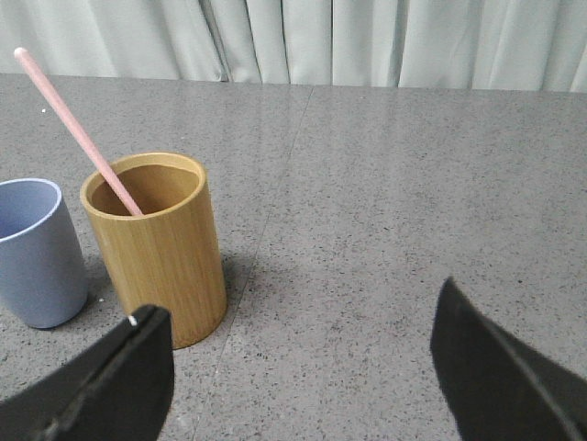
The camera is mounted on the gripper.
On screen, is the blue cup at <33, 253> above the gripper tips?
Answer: Yep.
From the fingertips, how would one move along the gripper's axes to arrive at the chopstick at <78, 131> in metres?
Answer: Left 0.145 m, up 0.013 m and forward 0.202 m.
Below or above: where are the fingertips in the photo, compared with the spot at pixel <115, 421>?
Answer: Above.
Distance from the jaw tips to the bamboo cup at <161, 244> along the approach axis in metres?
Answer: Roughly 0.170 m.
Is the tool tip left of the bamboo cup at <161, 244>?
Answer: Nope.
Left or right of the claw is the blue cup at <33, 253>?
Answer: Left.
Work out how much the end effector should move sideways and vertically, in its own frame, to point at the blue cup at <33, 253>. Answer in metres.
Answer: Left 0.184 m and down 0.069 m.
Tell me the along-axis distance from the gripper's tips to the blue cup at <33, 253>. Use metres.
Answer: Roughly 0.188 m.
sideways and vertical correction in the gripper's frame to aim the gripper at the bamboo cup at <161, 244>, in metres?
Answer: Left 0.088 m and down 0.054 m.
